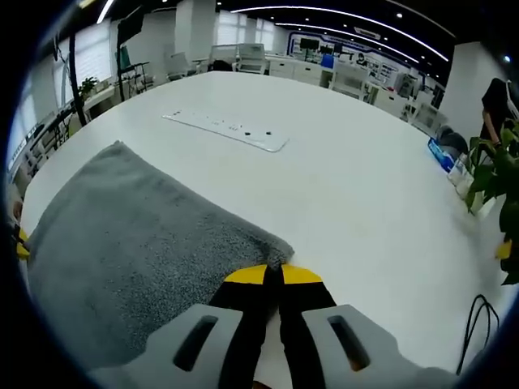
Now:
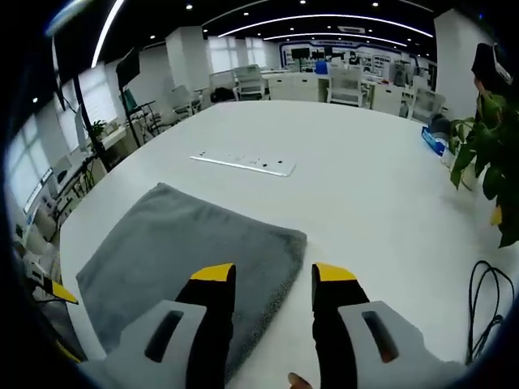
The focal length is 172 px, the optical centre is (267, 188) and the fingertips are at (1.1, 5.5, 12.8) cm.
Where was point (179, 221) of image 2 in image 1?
[120, 191]
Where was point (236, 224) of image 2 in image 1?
[191, 207]
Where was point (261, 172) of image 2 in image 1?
[243, 142]
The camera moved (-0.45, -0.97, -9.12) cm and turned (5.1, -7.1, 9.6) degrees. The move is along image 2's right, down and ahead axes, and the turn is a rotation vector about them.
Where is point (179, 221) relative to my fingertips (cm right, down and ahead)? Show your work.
Match in image 1: (120, 191)
Lens distortion: too large to triangulate
Estimated depth ≈ 27.1 cm
Right of the camera ≈ -15.6 cm
Down from the camera ≈ 5.8 cm
From the fingertips = (right, down, depth) - fingertips = (-15.6, 5.8, 27.1) - (1.1, 5.5, 12.8) = (-16.7, 0.3, 14.3) cm
If I closed now, would that point be between the fingertips? no
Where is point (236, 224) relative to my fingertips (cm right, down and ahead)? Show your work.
Match in image 1: (191, 207)
Lens distortion: too large to triangulate
Estimated depth ≈ 25.5 cm
Right of the camera ≈ -4.8 cm
Down from the camera ≈ 5.4 cm
From the fingertips = (right, down, depth) - fingertips = (-4.8, 5.4, 25.5) - (1.1, 5.5, 12.8) = (-5.9, -0.1, 12.7) cm
If I closed now, would that point be between the fingertips? no
